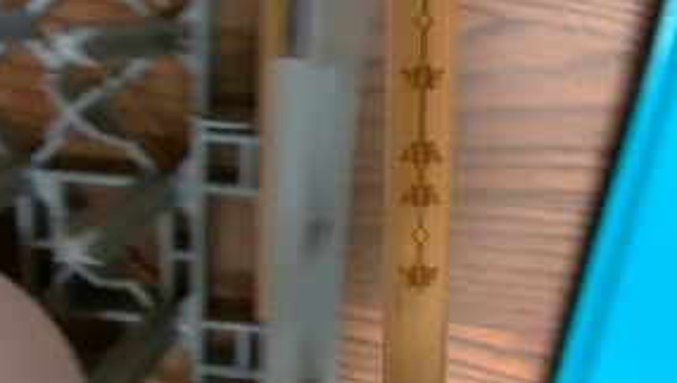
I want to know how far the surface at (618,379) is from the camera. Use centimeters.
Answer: approx. 29.9 centimeters
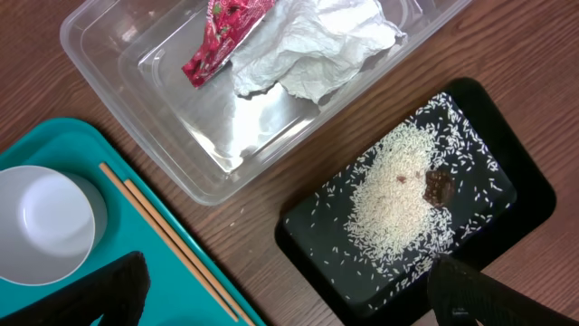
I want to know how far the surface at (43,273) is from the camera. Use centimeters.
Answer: approx. 30.1 centimeters
